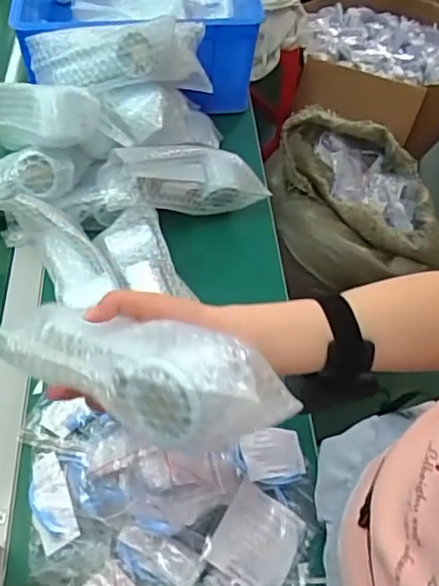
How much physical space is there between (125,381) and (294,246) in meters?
0.917

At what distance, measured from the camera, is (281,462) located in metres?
0.557

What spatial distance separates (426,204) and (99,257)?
86.9cm

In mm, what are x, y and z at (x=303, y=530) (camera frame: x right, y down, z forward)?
(75, 215, 533)

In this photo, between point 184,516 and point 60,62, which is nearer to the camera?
point 184,516

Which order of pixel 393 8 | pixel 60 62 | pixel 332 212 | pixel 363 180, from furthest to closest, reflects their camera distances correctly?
pixel 393 8
pixel 363 180
pixel 332 212
pixel 60 62

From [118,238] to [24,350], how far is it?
283mm

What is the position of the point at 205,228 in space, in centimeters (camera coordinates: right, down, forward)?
(-1.8, -8.5, 71.0)

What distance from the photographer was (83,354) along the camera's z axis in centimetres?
37.3

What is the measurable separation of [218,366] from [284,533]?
0.266 metres

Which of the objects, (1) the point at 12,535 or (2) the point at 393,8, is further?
(2) the point at 393,8

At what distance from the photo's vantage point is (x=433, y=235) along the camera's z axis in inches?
46.52

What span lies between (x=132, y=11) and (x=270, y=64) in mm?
596

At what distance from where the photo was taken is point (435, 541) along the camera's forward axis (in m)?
0.334

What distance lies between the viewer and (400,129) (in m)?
1.448

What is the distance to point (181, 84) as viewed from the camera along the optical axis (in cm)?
68.1

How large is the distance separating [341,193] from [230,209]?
0.609 meters

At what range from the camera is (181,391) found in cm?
32.0

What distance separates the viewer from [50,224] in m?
0.618

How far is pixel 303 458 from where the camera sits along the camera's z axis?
0.574 metres

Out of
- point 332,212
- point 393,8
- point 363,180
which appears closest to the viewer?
point 332,212

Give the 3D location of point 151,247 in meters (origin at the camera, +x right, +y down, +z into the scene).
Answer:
(-0.079, -0.053, 0.626)
